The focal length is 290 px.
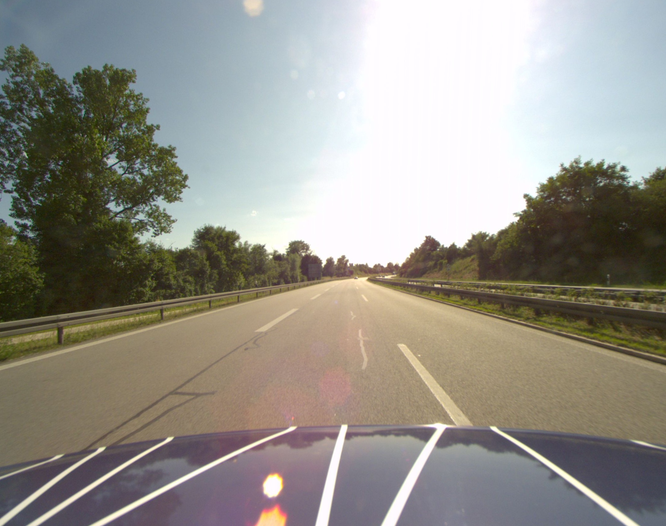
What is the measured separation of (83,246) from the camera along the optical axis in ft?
117

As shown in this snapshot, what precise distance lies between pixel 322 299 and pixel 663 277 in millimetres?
26181

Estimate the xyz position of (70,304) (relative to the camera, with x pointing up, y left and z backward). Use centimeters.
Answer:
(-407, 2491, -2852)

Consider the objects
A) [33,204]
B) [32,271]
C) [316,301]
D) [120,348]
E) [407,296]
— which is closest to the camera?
[120,348]

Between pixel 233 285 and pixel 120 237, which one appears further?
pixel 233 285

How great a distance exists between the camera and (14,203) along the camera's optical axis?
36.8 m

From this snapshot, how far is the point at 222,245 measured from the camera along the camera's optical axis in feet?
182

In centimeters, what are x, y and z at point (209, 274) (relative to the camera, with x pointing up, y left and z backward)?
(-204, 1979, -4755)

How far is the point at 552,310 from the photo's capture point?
295 inches

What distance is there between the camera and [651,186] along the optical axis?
2782 cm

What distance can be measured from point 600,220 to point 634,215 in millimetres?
5154

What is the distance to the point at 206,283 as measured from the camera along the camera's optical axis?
1824 inches

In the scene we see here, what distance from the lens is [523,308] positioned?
8712 mm

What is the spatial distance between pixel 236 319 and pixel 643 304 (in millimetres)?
12438

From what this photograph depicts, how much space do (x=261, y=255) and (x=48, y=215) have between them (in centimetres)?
4748

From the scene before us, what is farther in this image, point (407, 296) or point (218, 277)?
point (218, 277)

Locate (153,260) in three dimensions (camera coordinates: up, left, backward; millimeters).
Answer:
(155, 21234, -35558)

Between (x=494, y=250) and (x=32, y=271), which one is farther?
(x=494, y=250)

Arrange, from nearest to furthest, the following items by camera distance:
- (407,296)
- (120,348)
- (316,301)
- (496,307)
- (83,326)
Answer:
(120,348)
(83,326)
(496,307)
(316,301)
(407,296)

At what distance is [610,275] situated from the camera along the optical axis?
2518 cm

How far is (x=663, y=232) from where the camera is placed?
80.8 feet

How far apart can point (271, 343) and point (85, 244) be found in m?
39.7

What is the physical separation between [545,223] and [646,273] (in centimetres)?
1328
